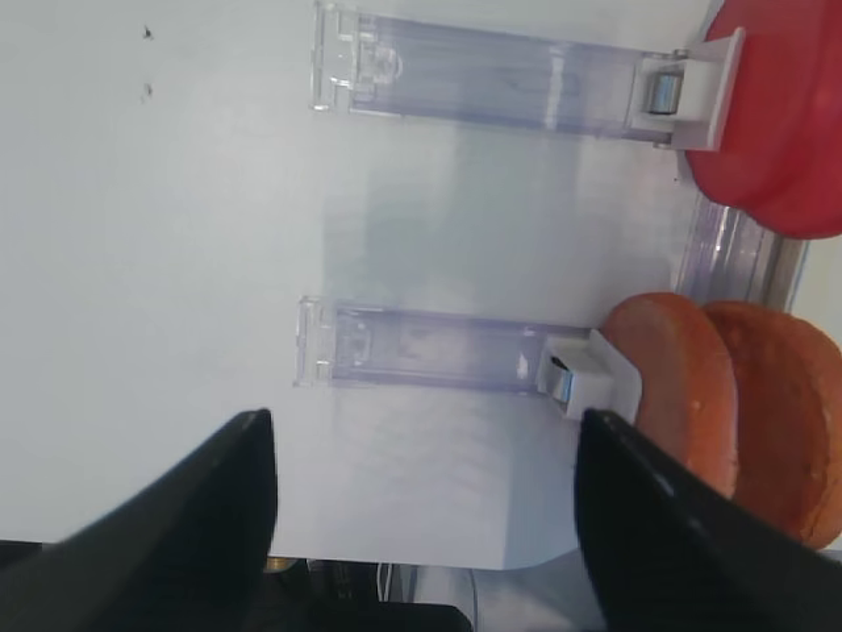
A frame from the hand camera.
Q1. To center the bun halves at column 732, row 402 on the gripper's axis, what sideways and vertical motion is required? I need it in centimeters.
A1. Shift 9.4 cm right and 3.5 cm down.

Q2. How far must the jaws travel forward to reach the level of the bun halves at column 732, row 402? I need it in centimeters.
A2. About 6.8 cm, forward only.

